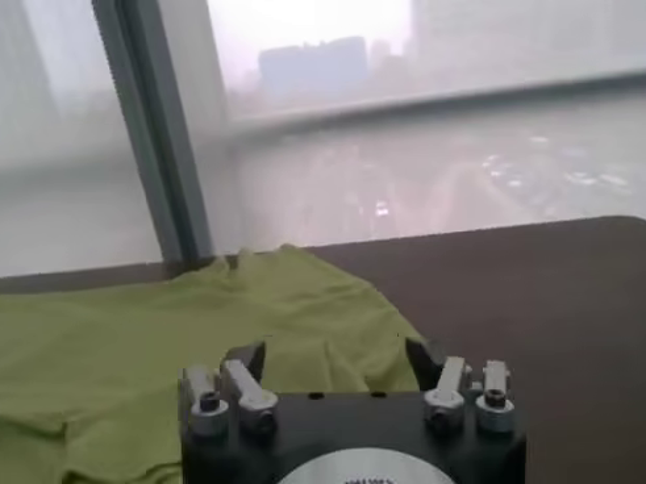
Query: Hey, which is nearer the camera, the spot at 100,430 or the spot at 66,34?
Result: Closer: the spot at 100,430
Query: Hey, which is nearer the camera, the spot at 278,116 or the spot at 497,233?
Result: Closer: the spot at 497,233
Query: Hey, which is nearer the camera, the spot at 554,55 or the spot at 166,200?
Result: Closer: the spot at 554,55
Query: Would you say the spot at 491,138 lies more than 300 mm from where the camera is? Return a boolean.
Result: true
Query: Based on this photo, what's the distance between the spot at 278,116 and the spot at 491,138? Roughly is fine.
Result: They're about 354 mm apart.
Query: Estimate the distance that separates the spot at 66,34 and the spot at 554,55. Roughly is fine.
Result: My estimate is 774 mm.
